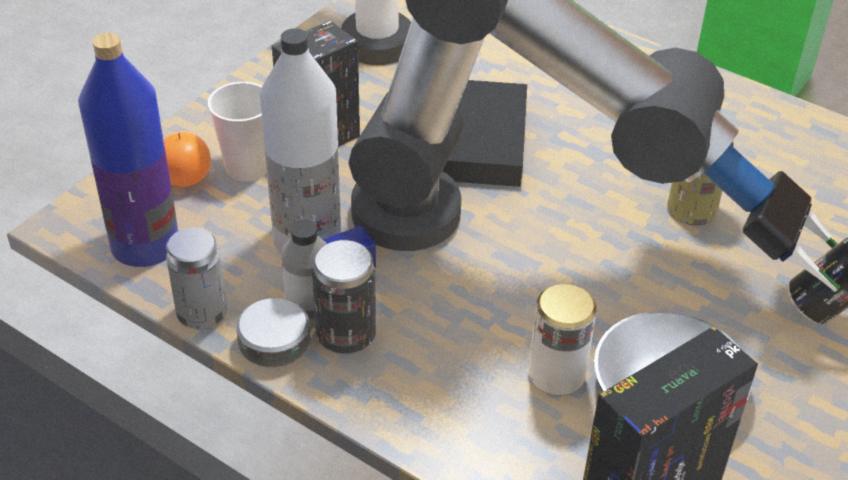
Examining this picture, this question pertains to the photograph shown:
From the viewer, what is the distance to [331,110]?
4.700ft

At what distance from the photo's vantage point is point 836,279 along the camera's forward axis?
4.666 ft

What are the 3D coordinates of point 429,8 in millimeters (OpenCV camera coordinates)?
(6, -248, 1328)

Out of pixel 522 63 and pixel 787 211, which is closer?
pixel 787 211

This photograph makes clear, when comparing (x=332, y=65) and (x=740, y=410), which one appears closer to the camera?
(x=740, y=410)

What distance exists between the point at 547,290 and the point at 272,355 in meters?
0.323

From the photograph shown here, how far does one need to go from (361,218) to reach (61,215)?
396mm

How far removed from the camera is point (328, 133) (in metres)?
1.447

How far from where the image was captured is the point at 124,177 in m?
1.452

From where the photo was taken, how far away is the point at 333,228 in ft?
5.099

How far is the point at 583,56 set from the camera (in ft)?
4.463

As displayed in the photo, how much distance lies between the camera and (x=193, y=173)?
1.630 metres

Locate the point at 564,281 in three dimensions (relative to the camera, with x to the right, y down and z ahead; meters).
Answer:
(0.176, 0.052, 1.550)

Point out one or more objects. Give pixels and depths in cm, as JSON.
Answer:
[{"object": "can", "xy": [561, 339], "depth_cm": 134.7}, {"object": "bottle", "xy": [127, 156], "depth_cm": 143.2}]

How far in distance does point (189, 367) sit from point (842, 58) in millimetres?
1753

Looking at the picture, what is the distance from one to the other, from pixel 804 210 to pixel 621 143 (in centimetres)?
23.4

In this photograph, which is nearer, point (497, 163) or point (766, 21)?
point (497, 163)

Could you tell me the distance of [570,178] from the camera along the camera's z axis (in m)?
1.692
